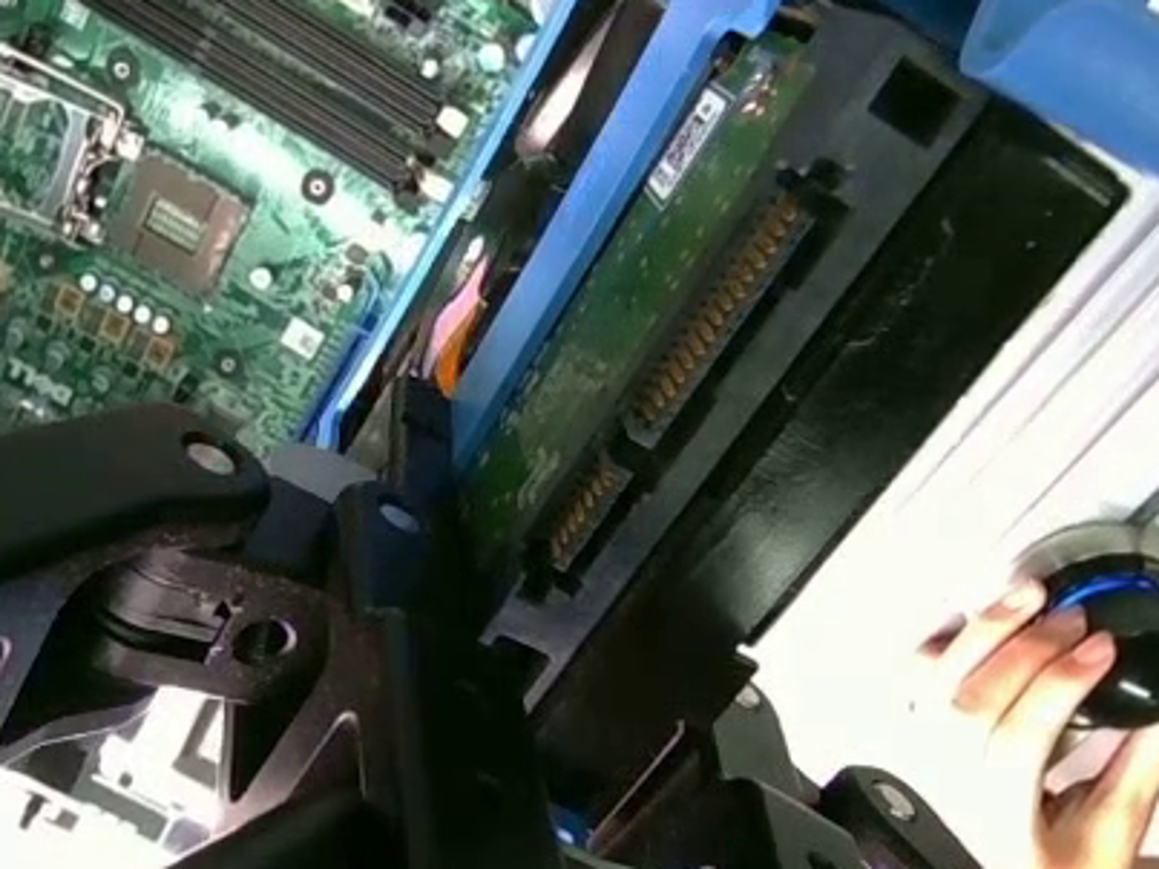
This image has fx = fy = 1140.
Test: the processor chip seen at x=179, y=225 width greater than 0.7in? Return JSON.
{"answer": true}

